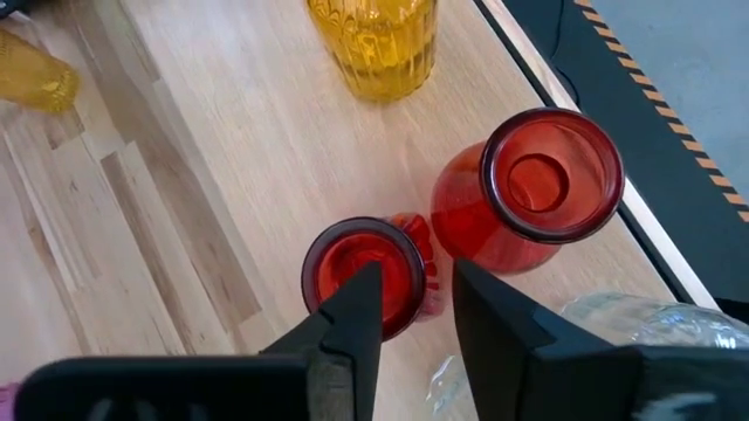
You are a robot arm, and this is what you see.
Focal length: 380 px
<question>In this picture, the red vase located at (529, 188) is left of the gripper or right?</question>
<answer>right</answer>
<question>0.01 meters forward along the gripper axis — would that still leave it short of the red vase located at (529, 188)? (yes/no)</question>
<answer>yes</answer>
